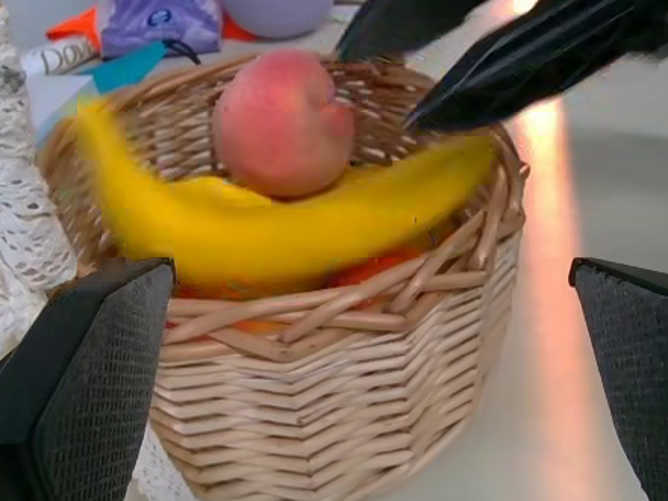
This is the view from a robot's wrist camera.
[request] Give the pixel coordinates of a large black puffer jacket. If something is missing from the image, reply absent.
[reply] absent
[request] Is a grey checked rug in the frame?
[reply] Nope.
[request] Find a peach. Give the pixel, then the depth in centimetres. If something is missing from the image, reply absent.
[reply] <280, 123>, 26.6 centimeters
[request] What's the 3D distance the surface at <374, 70> to the surface at <62, 41>? Answer in a sentence.
[reply] My estimate is 48.4 centimeters.
[request] Distance, the surface at <435, 421> to the surface at <199, 261>? Tell me briefly.
[reply] roughly 10.8 centimeters
